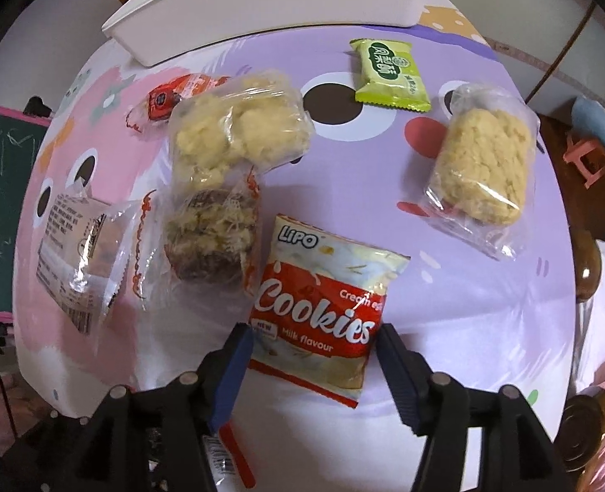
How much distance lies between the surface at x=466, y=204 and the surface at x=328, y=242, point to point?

0.072m.

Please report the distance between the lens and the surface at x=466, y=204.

0.106m.

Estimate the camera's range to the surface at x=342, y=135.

0.144m.

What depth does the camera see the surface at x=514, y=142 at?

0.100m.

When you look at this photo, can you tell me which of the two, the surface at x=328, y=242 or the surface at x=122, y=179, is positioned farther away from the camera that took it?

The surface at x=122, y=179.

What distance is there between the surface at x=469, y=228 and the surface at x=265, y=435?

0.166m.

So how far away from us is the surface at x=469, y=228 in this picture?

0.121m.

